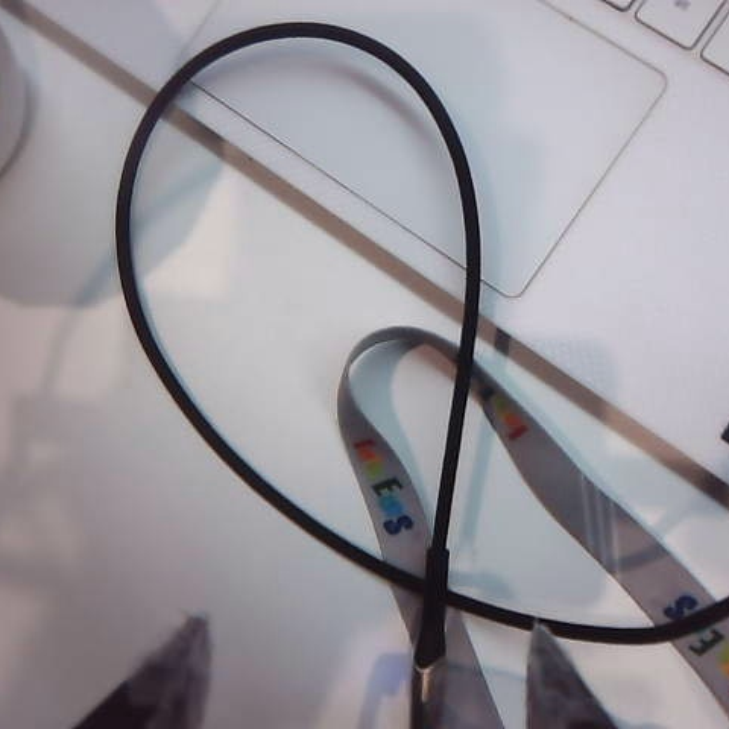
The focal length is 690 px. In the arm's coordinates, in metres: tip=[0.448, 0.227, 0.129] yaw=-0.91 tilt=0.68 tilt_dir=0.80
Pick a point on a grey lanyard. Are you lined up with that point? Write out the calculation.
Grey lanyard: pixel (378, 485)
Spot straight below the gripper: (435, 548)
Error right in the image ≈ -0.016 m
Error up in the image ≈ 0.016 m
Image right, in the arm's axes = (cos(yaw), sin(yaw)) = (cos(-0.91), sin(-0.91)) = (0.614, -0.790)
Image up, in the arm's axes = (-sin(yaw), cos(yaw)) = (0.790, 0.614)
Move = error right * image right + error up * image up = -0.016 * (0.614, -0.790) + 0.016 * (0.790, 0.614) = (0.003, 0.022) m
New position = tip + move = (0.448, 0.227) + (0.003, 0.022) = (0.451, 0.249) m
Distance to move = sqrt(0.003^2 + 0.022^2) = 0.022 m
Lined up (within 0.02 m)? 0.022 >= 0.02, so no
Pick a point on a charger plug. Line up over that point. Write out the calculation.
Charger plug: pixel (429, 672)
Spot straight below the gripper: (435, 548)
Error right in the image ≈ -0.001 m
Error up in the image ≈ -0.029 m
Image right, in the arm's axes = (cos(yaw), sin(yaw)) = (cos(-0.91), sin(-0.91)) = (0.614, -0.790)
Image up, in the arm's axes = (-sin(yaw), cos(yaw)) = (0.790, 0.614)
Move = error right * image right + error up * image up = -0.001 * (0.614, -0.790) + (-0.029) * (0.790, 0.614) = (-0.024, -0.017) m
New position = tip + move = (0.448, 0.227) + (-0.024, -0.017) = (0.424, 0.210) m
Distance to move = sqrt((-0.024)^2 + (-0.017)^2) = 0.029 m
Lined up already (within 0.02 m)? 0.029 >= 0.02, so no
